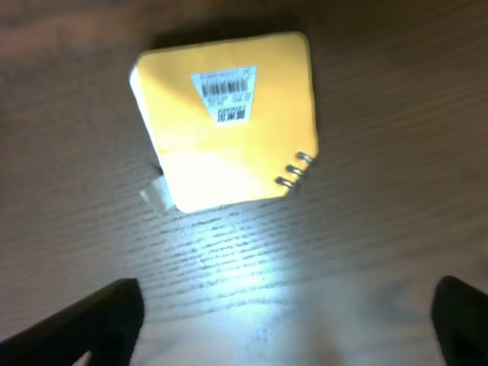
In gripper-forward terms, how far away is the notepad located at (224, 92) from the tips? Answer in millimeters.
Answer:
87 millimeters
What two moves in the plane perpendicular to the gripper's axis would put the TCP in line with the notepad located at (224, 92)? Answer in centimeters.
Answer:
3.0 centimeters left and 4.5 centimeters up
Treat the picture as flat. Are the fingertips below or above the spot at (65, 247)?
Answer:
below
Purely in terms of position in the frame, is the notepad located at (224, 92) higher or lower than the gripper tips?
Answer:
higher
